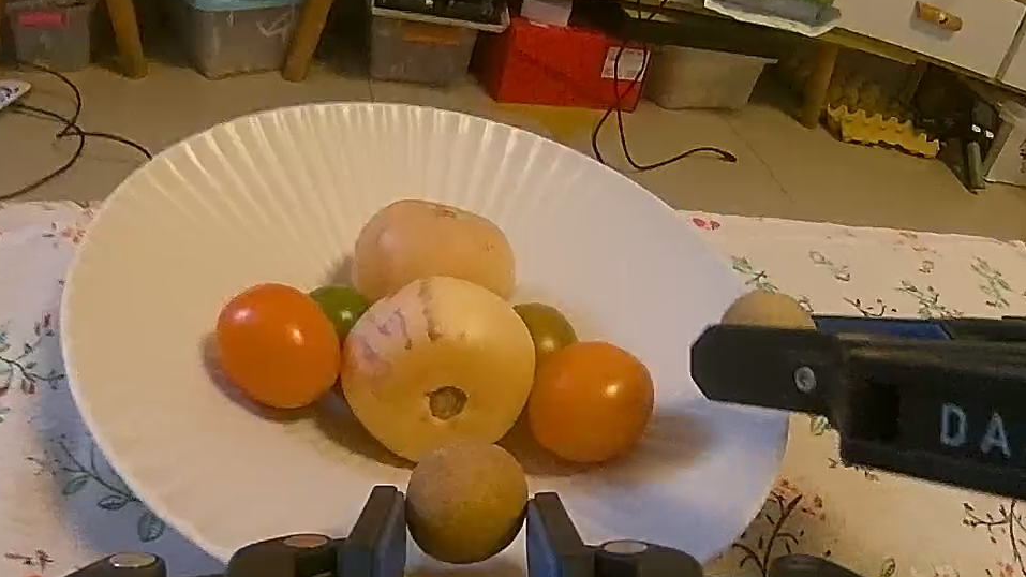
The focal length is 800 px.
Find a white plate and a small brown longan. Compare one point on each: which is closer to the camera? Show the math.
White plate: at (232, 191), depth ≈ 25.7 cm
Small brown longan: at (467, 502), depth ≈ 14.7 cm
Comparison: 14.7 < 25.7
Closer: small brown longan
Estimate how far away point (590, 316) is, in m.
0.271
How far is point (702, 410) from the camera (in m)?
0.231
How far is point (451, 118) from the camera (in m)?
0.303
